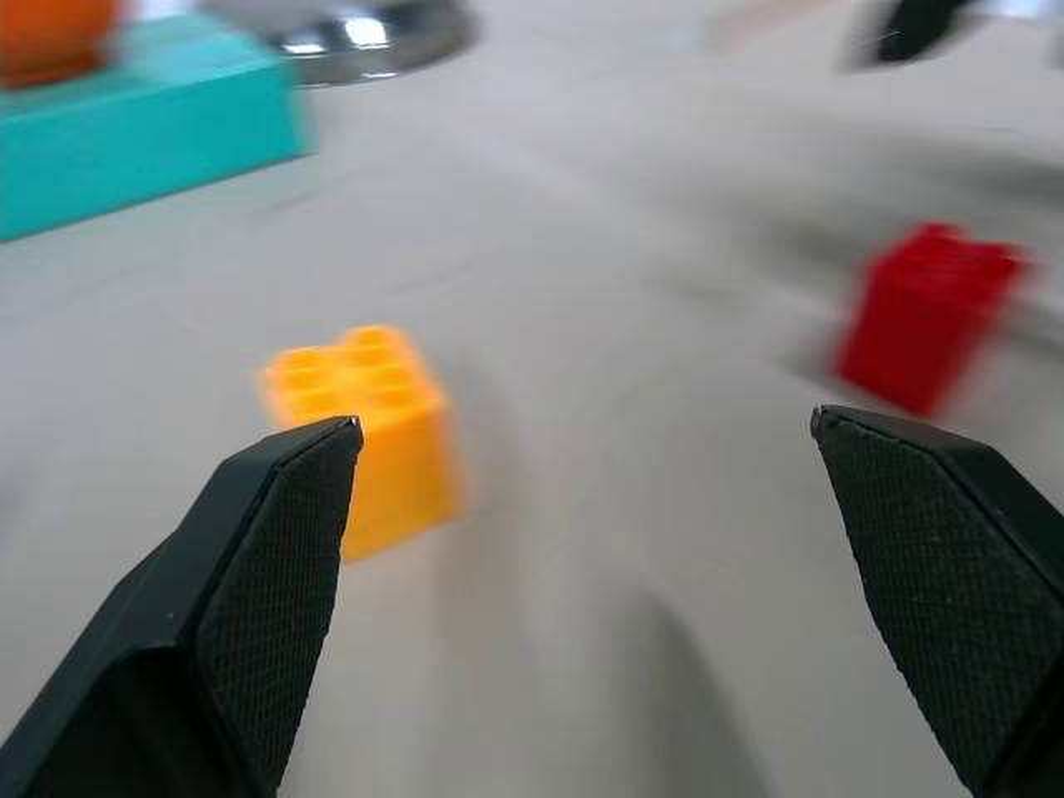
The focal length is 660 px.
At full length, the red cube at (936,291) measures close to 46 millimeters.
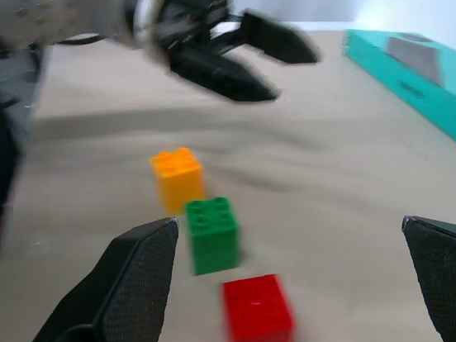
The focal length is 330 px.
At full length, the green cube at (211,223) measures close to 45 millimeters.
